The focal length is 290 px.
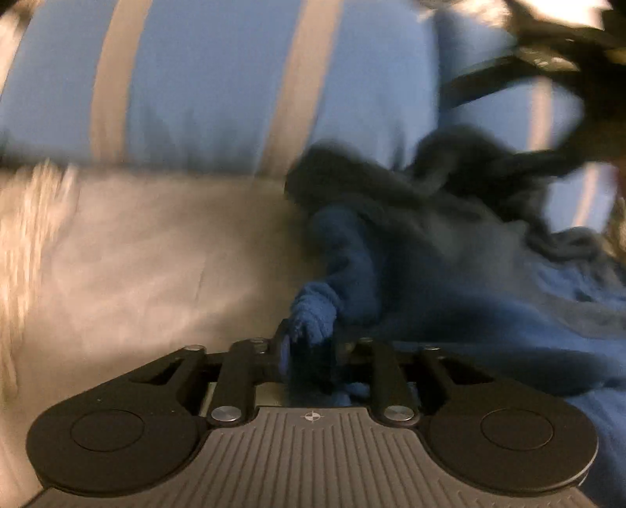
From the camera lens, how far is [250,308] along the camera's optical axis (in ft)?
0.616

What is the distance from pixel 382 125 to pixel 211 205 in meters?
0.216

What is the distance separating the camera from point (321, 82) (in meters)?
0.275

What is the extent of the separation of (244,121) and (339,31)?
15.8cm

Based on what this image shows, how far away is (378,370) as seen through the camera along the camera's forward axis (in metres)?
0.077

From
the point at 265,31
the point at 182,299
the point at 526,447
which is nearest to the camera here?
the point at 526,447

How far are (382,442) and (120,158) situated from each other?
357mm

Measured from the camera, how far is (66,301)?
0.138 metres

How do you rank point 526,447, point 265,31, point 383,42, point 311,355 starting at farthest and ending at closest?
1. point 383,42
2. point 265,31
3. point 311,355
4. point 526,447

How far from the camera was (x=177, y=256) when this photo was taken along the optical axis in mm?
201

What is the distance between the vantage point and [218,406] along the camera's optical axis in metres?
0.062

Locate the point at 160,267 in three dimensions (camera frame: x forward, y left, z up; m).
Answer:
(0.187, 0.109, -0.004)

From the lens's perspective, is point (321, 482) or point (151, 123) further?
point (151, 123)

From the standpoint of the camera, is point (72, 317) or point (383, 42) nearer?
point (72, 317)

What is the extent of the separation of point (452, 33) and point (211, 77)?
34.1cm

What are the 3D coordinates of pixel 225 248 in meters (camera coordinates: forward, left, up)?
(0.221, 0.069, 0.011)

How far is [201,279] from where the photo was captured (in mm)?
191

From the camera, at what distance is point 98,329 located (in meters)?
0.137

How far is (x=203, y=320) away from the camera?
0.169 meters

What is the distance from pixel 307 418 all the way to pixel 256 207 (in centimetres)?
24.0

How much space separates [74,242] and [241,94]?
217mm

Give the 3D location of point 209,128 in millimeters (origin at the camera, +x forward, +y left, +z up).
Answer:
(275, 111, 144)

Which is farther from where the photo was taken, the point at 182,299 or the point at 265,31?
the point at 265,31
